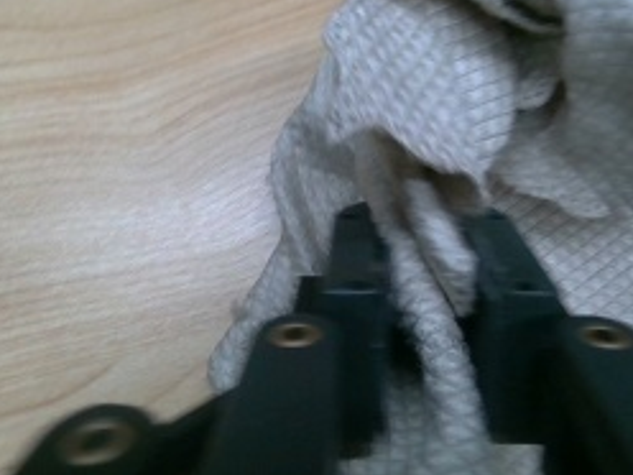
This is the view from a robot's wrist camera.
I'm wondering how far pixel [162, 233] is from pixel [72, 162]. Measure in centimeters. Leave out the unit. 2.8
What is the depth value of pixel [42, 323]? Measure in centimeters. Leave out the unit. 11.9
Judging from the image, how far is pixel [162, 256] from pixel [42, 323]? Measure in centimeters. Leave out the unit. 2.7
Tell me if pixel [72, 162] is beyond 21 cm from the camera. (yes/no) No
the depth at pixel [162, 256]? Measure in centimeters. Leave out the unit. 12.1
